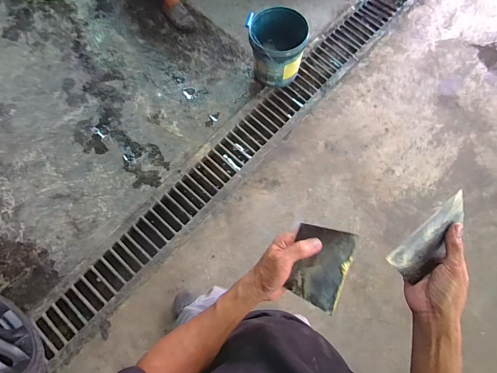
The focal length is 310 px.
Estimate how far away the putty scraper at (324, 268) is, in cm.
45.5
